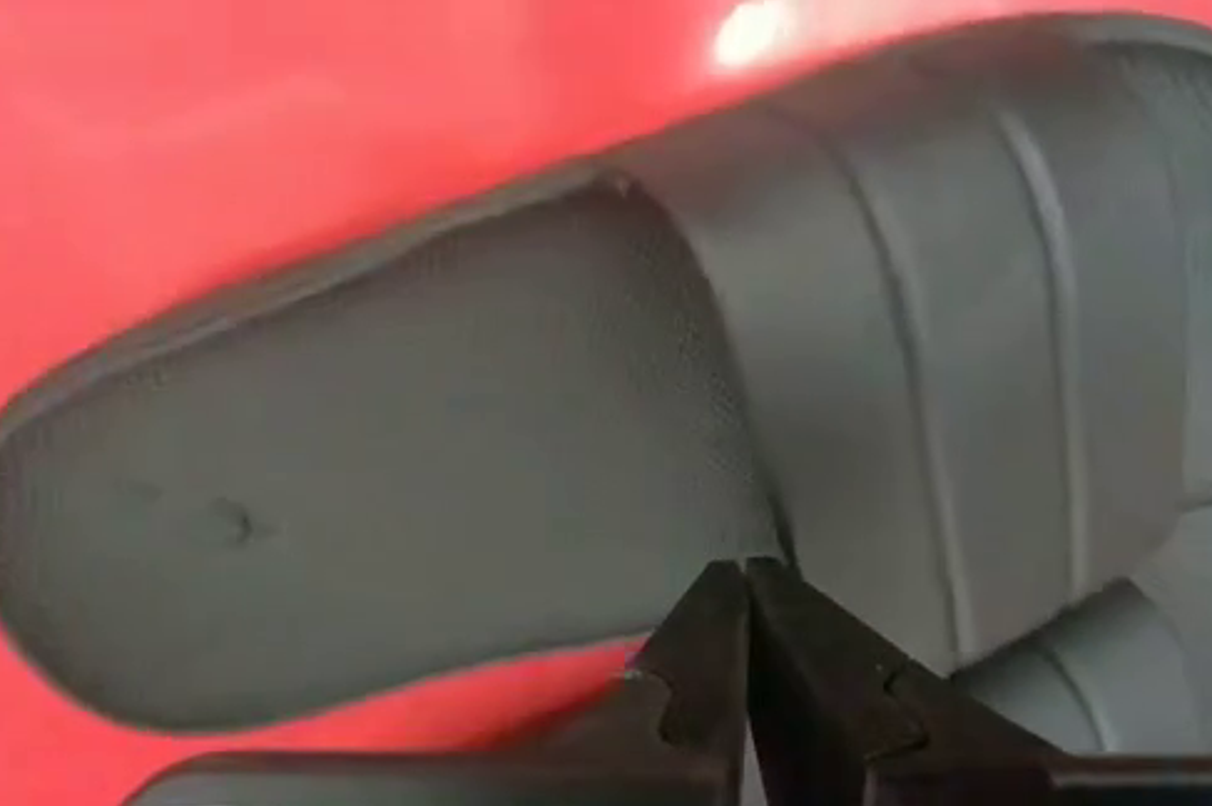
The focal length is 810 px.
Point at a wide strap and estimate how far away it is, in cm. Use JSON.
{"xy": [922, 207], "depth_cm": 11.6}
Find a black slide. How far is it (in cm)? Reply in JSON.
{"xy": [877, 332], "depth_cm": 12.0}
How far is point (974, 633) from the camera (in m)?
0.14
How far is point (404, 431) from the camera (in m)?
0.15
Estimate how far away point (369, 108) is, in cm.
13.8
